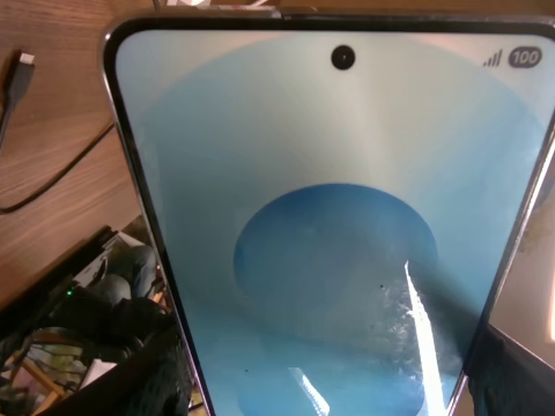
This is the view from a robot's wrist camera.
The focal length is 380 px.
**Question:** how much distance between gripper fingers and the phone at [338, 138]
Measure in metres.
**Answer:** Roughly 0.057m

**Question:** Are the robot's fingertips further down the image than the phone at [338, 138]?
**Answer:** Yes

